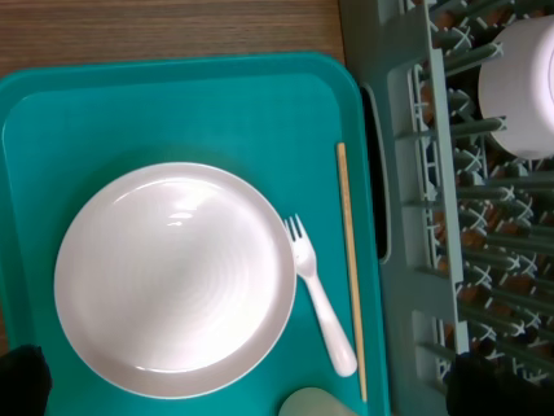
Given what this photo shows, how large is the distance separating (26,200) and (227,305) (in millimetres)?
177

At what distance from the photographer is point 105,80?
0.314 meters

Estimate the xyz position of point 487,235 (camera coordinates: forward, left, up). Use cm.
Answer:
(41.0, -19.8, -2.6)

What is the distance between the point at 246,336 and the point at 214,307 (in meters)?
0.037

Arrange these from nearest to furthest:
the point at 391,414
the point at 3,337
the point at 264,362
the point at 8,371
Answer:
the point at 8,371 → the point at 3,337 → the point at 264,362 → the point at 391,414

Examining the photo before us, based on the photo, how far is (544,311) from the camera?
372 millimetres

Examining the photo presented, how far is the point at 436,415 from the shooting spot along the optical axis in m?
0.338

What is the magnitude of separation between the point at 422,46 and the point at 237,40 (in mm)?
146

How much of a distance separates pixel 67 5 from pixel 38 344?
0.260 meters

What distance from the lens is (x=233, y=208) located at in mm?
344

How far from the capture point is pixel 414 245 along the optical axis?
1.103 feet

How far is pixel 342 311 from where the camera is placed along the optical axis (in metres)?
0.385

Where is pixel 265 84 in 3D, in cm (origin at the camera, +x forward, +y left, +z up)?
(35.6, 1.0, 10.3)

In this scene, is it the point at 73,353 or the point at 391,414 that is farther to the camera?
the point at 391,414

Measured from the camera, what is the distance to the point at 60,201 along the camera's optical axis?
31.3cm

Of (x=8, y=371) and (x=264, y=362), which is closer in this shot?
(x=8, y=371)

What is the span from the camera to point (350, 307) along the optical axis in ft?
1.272

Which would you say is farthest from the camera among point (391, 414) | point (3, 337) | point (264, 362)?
point (391, 414)

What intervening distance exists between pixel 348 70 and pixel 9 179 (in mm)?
290

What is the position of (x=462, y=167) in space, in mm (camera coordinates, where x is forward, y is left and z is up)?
(383, -163, 35)

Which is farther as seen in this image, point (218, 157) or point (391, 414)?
point (391, 414)

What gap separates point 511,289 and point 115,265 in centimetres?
38.1

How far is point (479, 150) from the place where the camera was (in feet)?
1.275
